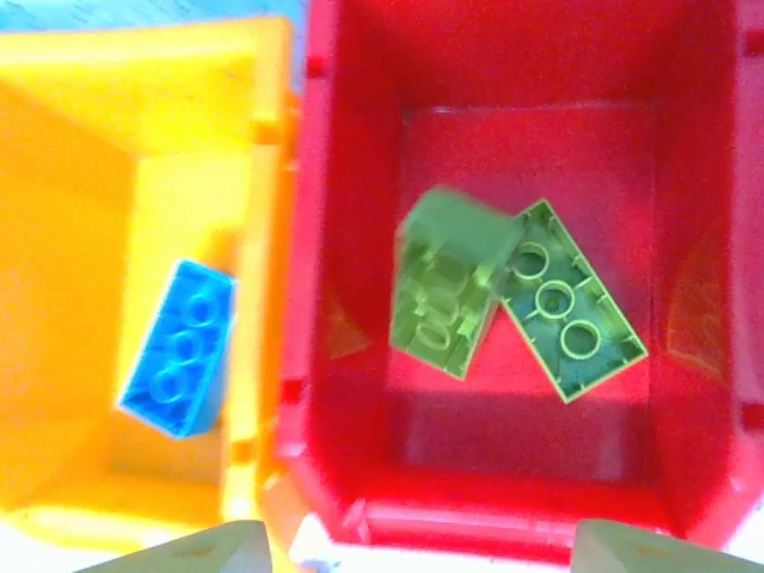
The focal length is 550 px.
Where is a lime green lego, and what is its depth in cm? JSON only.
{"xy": [580, 336], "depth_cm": 18.7}
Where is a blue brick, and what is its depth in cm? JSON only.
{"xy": [174, 392], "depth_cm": 21.7}
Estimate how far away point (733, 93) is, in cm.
13.3
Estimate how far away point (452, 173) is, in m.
0.219
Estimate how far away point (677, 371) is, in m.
0.169
